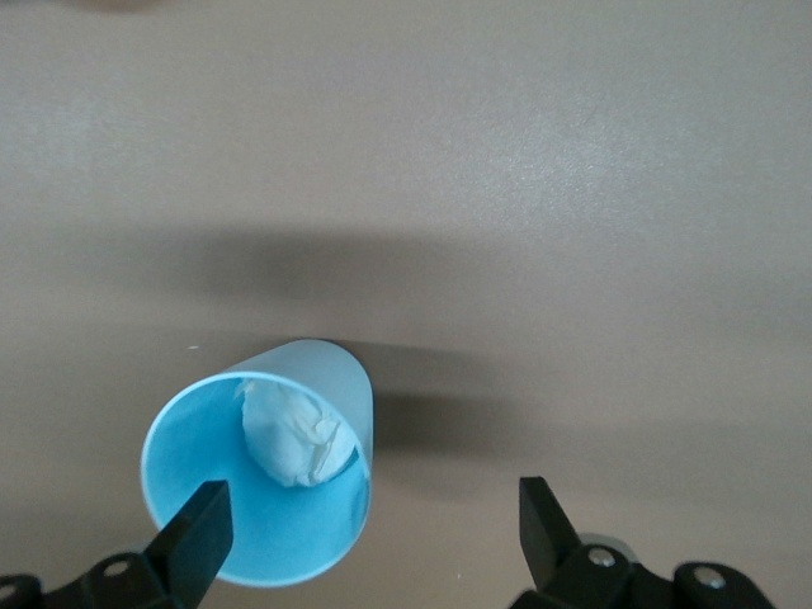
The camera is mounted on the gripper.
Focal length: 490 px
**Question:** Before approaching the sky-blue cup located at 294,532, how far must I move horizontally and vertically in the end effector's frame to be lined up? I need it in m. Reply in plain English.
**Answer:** Aligning the claw with the sky-blue cup located at 294,532 in the gripper's frame takes 0.033 m left and 0.030 m down.

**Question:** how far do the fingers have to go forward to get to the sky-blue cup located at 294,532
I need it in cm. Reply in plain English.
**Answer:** Along the gripper's pointing direction, the sky-blue cup located at 294,532 lies ahead of the fingertips by 2.1 cm.

